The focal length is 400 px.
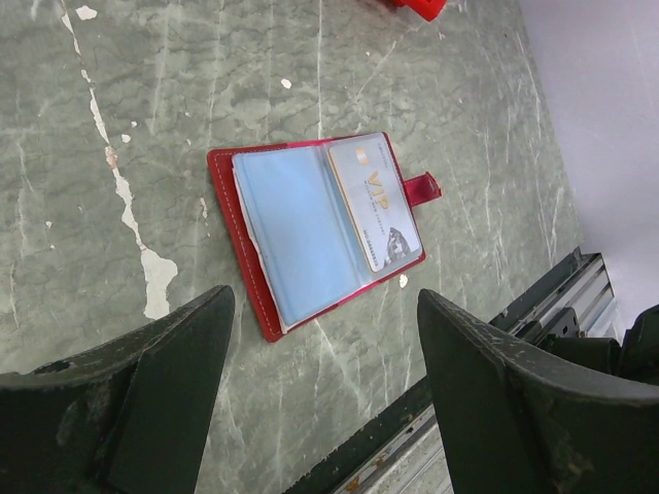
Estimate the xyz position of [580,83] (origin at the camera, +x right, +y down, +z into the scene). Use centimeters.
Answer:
(35.6, -23.5, 56.4)

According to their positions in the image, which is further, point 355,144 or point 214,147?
point 355,144

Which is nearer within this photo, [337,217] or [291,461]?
[291,461]

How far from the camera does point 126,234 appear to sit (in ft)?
0.594

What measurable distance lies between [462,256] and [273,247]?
8.16 inches

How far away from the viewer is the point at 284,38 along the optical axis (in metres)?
0.263

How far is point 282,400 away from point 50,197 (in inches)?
5.82

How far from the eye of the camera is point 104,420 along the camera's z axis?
0.222 feet

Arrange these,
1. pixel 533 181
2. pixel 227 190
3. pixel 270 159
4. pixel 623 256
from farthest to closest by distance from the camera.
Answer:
pixel 623 256
pixel 533 181
pixel 270 159
pixel 227 190

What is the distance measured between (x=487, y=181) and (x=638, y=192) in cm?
31.0

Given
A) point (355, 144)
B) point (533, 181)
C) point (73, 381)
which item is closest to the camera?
point (73, 381)

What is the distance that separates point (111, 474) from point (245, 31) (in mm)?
244

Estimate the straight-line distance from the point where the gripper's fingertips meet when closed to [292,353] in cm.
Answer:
9.1

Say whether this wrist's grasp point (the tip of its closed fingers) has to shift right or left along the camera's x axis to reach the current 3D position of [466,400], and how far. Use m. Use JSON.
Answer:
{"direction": "right", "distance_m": 0.033}

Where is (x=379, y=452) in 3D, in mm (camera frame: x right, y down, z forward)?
(35, 140, 277)

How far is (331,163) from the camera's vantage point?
25.6cm

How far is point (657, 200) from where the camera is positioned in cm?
55.1

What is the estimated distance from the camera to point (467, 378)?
98mm

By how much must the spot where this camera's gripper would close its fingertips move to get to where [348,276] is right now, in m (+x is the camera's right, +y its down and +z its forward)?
(0.011, -0.002, 0.102)

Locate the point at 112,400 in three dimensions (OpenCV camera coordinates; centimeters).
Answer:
(-3.8, 2.7, 7.0)

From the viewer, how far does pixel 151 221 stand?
0.189 m

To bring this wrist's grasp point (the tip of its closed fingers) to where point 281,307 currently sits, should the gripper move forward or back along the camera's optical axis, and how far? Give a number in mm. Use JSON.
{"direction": "forward", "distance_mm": 65}

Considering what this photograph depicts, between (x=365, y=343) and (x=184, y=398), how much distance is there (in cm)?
17.5

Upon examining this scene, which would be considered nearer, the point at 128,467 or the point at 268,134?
the point at 128,467

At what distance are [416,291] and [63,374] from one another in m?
0.263

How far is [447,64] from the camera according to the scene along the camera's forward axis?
401 mm

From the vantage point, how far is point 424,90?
364 mm
